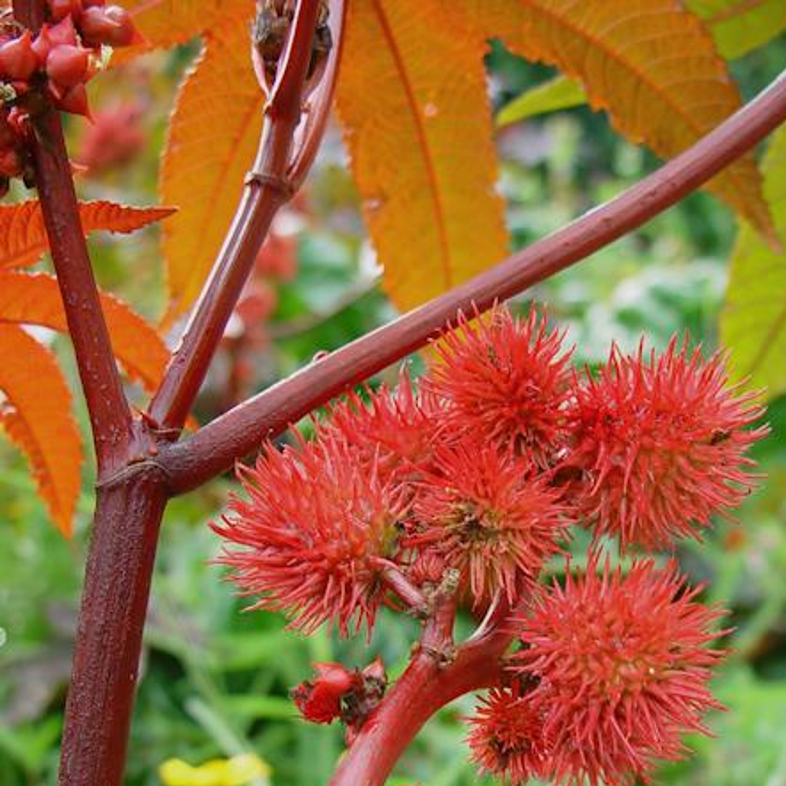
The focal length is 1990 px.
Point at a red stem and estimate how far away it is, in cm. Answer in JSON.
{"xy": [79, 278], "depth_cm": 27.1}
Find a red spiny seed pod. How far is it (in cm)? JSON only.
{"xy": [617, 671], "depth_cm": 27.3}
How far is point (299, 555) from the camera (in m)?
0.272
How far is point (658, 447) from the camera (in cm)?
28.0
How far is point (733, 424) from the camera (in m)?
0.288
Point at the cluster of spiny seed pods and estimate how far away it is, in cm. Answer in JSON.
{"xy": [514, 529], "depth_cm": 27.0}
